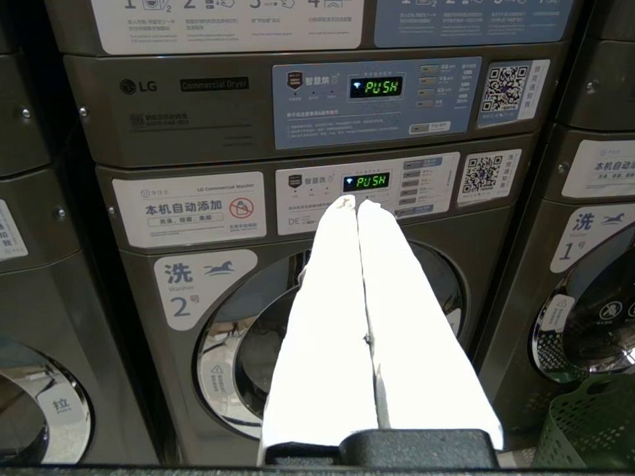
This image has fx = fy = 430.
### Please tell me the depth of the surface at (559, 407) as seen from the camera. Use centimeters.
The camera is 108.9 centimeters from the surface at (559, 407).

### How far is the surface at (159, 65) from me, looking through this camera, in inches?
Estimated at 18.6 inches.

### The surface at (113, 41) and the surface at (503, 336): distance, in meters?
Around 0.910 meters.

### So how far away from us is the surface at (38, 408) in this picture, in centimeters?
Around 71.5 centimeters.

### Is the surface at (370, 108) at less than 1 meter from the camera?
Yep.

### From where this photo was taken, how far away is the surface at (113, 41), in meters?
Its depth is about 0.452 meters.

